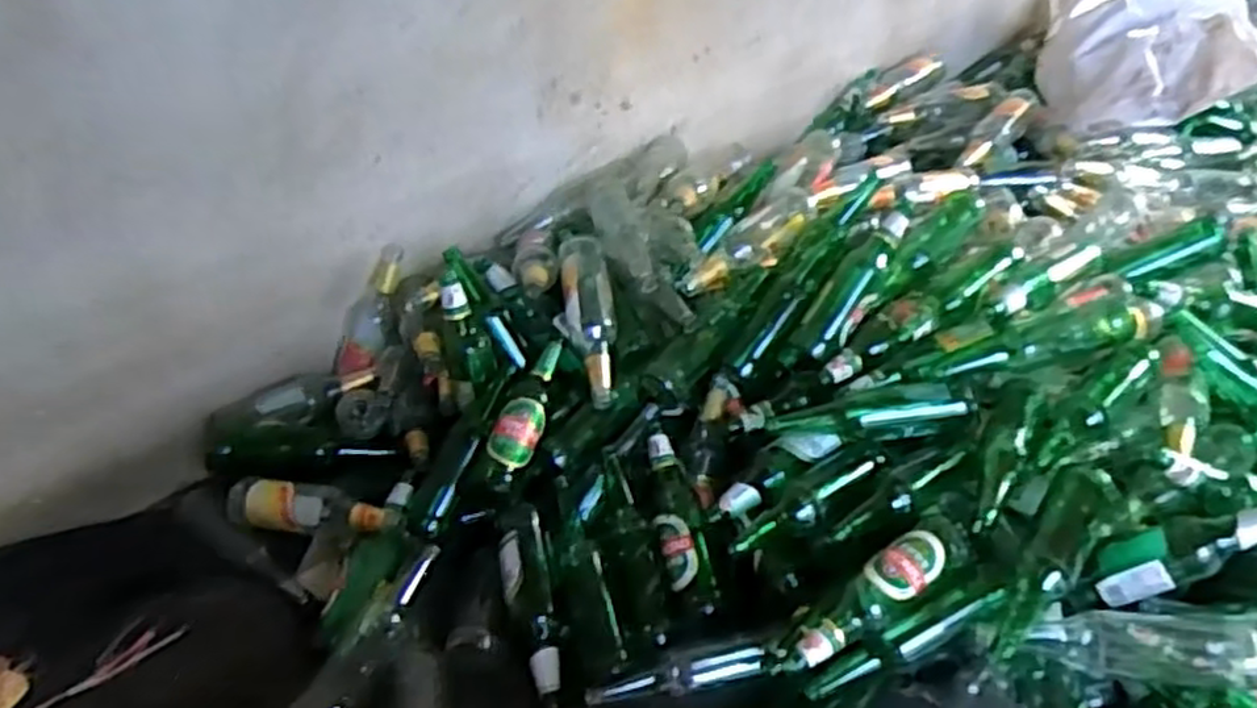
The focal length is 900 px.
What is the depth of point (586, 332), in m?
1.221
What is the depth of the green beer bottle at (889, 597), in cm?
98.4
